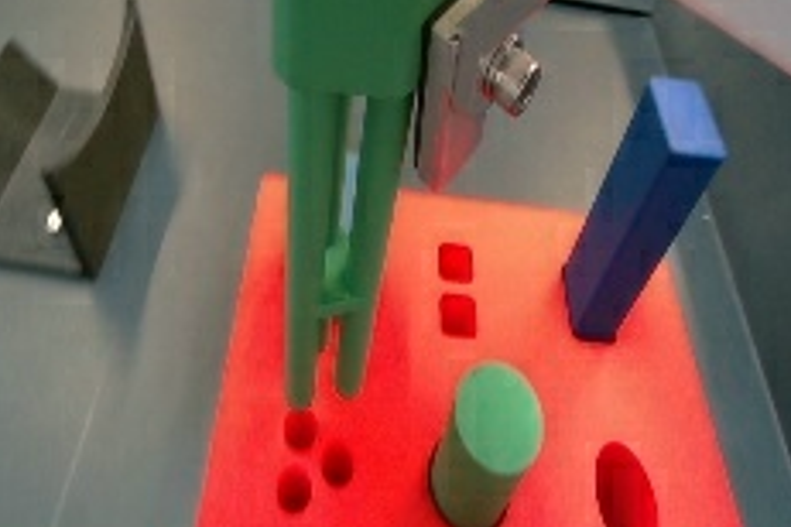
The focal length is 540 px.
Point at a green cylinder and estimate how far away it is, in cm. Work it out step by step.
Position in the image: (491, 436)
Edges: (444, 435), (532, 464)
Size in the image = sqrt((532 - 444)^2 + (464 - 435)^2) = 93 px
Actual size: about 3.1 cm
Depth = focal length * actual size / size in the image = 540 * 3.1 / 93 = 18.0 cm
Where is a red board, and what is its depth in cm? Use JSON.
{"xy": [628, 518], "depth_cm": 24.5}
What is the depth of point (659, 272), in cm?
29.1
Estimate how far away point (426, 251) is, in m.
0.289
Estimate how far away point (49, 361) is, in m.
0.299
